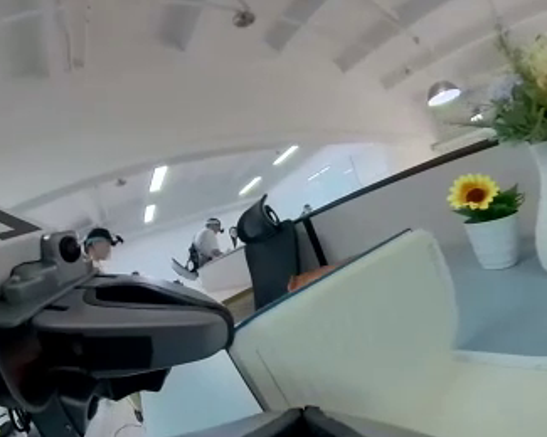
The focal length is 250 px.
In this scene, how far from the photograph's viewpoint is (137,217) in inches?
194.85

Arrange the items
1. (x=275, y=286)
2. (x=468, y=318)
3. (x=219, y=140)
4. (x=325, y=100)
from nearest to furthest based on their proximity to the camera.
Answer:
(x=468, y=318) < (x=275, y=286) < (x=219, y=140) < (x=325, y=100)

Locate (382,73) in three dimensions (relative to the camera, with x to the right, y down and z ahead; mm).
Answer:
(1866, -2731, 4281)

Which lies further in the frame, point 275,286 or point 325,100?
point 325,100

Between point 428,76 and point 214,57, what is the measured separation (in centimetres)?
381.1

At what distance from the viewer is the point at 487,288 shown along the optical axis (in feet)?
1.033

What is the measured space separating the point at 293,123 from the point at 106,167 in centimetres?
237.3

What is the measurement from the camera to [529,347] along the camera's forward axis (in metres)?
0.157

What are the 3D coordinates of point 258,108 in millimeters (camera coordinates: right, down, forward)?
(-211, -1437, 3350)

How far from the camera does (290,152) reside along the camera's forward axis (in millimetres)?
5435

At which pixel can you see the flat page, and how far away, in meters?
(517, 394), 0.114 meters

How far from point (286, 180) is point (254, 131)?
2.410 m

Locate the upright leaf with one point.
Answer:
[361, 330]

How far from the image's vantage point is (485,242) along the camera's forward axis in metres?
0.368

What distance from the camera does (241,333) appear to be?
0.135m

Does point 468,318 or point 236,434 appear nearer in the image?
point 236,434

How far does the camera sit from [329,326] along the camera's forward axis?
0.479ft

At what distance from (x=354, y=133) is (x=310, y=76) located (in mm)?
1154

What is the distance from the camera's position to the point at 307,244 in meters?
1.093
